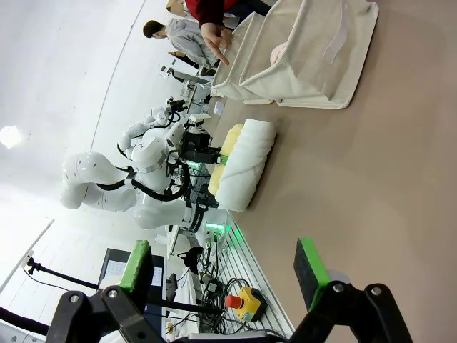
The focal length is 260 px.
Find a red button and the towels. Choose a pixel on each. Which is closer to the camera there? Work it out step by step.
Red button: pixel (232, 301), depth ≈ 64.8 cm
Towels: pixel (246, 168), depth ≈ 56.3 cm
Compare the depths: 56.3 < 64.8
Answer: towels
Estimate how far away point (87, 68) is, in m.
4.089
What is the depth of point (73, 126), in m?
4.252
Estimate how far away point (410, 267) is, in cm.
20.2
